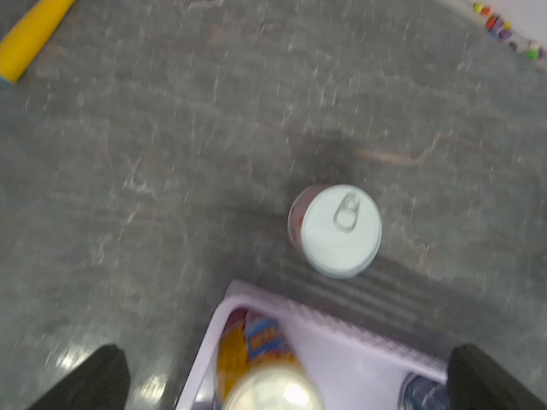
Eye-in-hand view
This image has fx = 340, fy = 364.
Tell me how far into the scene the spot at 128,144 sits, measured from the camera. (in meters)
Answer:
0.33 m.
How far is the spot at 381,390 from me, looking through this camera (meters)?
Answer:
0.39 m.
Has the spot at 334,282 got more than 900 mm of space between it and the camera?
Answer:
No.
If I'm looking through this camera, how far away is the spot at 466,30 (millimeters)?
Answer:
381 mm.
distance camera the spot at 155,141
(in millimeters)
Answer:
333 mm.
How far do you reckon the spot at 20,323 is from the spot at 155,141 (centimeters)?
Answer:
20 cm.
